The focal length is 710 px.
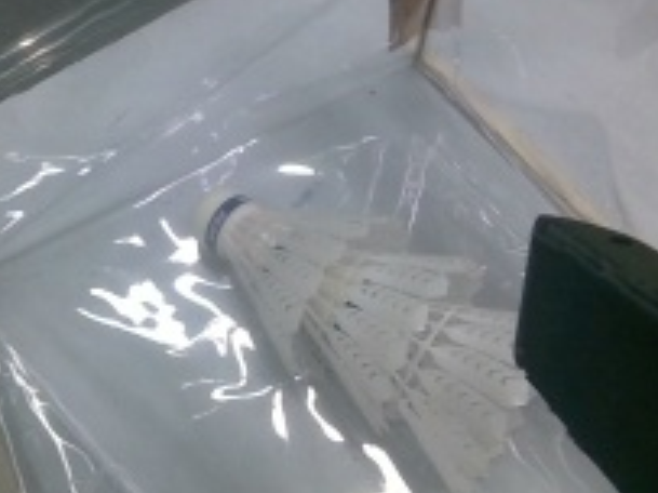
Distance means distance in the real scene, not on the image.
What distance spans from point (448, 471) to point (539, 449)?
1.29 inches

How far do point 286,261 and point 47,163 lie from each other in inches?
4.69

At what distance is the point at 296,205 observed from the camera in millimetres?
298

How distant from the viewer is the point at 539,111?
0.327 meters

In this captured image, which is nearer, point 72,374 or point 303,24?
point 72,374

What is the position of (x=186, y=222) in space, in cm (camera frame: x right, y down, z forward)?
(-6.0, -1.0, 29.2)

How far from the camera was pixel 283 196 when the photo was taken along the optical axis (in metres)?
0.300

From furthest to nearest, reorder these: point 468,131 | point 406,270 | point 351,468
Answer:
point 468,131
point 406,270
point 351,468

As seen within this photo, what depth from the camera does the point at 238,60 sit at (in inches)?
13.09

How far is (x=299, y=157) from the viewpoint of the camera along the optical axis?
31.0cm

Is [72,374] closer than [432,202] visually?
Yes

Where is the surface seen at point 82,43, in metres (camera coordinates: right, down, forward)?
(-0.123, -0.102, 0.334)

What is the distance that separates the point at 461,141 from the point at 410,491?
0.148m

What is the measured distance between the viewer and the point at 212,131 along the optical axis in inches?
12.33

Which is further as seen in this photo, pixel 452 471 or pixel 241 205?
pixel 241 205

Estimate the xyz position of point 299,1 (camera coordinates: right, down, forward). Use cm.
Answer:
(-1.5, -12.3, 35.1)

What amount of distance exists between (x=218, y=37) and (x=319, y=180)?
0.096 m

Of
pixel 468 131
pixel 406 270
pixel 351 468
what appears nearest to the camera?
pixel 351 468

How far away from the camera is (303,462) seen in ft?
0.832

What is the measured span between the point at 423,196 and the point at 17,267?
17.3 centimetres

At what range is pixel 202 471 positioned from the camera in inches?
9.79

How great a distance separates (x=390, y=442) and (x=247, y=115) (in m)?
0.153

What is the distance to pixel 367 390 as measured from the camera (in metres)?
0.264
